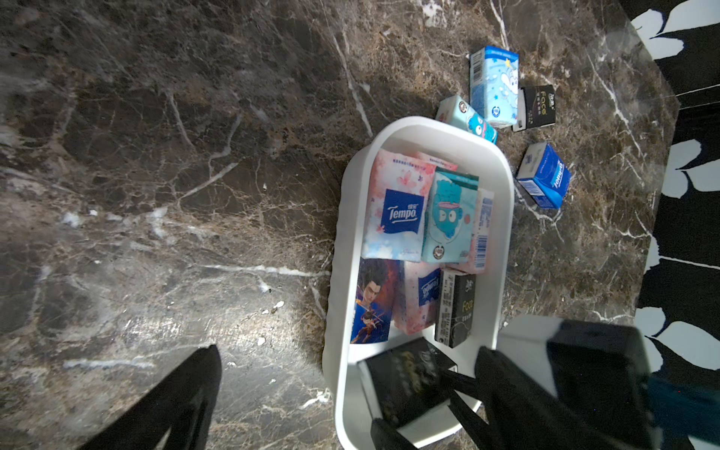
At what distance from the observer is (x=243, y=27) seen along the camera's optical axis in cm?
18.5

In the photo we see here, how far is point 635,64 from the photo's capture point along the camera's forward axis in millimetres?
467

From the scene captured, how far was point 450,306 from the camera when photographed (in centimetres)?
22.5

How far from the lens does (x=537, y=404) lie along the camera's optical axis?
0.067 m

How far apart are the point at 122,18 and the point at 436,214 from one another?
241 millimetres

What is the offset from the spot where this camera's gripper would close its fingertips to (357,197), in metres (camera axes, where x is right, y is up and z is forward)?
(0.003, 0.064, 0.075)

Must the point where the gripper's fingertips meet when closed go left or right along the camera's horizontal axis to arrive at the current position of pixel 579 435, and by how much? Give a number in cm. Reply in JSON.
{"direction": "right", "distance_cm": 5.2}

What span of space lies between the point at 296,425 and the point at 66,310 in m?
0.188

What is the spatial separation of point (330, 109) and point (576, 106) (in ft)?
1.342

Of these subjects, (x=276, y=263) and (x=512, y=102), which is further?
(x=512, y=102)

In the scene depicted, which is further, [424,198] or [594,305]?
[594,305]

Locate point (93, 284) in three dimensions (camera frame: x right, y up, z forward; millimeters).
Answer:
(-165, -39, 160)

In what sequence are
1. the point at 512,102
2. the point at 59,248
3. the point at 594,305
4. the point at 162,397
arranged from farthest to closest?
the point at 594,305
the point at 512,102
the point at 59,248
the point at 162,397

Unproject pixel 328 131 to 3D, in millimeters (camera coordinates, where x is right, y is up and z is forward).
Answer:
(-22, 71, 220)

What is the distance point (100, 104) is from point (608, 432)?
0.309 metres

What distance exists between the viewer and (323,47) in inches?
8.36

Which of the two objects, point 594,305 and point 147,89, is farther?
point 594,305

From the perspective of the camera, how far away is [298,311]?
0.723 ft

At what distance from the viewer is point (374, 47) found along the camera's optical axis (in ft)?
0.764

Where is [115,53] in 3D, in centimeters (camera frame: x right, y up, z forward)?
(-14.8, 9.6, 15.6)

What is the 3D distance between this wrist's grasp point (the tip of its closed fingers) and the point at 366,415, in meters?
0.152

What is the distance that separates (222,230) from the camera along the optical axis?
0.190 meters

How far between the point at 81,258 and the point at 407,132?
0.230 meters

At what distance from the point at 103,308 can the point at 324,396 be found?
183mm

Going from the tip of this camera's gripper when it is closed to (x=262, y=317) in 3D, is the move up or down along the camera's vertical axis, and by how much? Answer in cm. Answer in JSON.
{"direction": "down", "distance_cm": 2.5}

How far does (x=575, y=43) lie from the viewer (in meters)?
0.376

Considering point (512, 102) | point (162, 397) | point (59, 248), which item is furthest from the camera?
point (512, 102)
